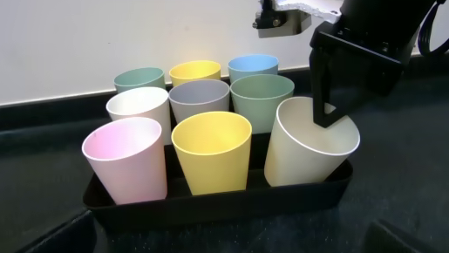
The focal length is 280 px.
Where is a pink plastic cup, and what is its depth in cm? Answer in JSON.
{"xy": [125, 157], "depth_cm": 24.7}
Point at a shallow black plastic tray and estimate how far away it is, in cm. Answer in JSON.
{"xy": [203, 204], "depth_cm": 27.0}
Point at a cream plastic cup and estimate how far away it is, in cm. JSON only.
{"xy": [308, 148], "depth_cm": 23.6}
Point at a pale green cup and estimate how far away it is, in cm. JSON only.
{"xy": [261, 91], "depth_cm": 36.9}
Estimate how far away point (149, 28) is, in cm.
43.0
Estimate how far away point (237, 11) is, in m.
0.427
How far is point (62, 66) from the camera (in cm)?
45.9
